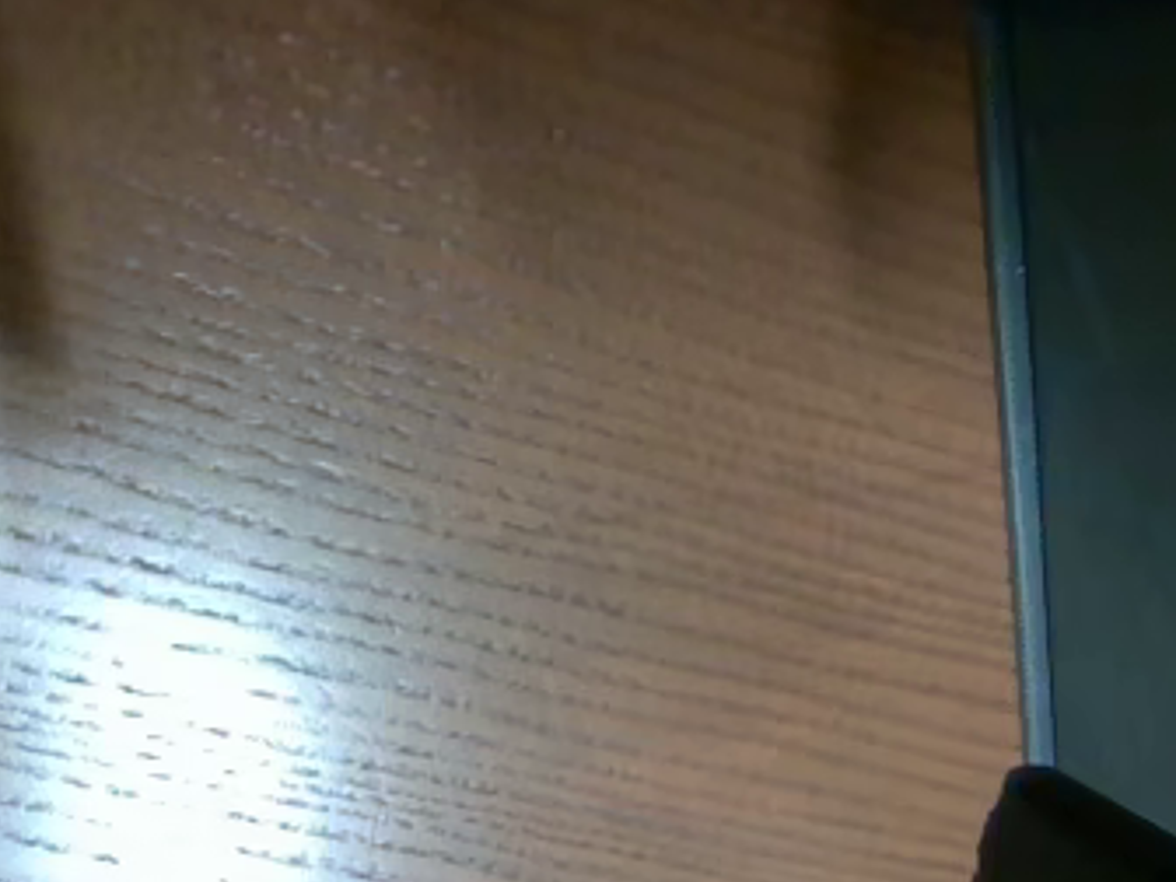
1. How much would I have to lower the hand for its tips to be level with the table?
roughly 52 mm
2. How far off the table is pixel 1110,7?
roughly 16 mm
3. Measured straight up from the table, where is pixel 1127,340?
roughly 22 mm
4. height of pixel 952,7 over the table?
roughly 0 mm
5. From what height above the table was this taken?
roughly 129 mm
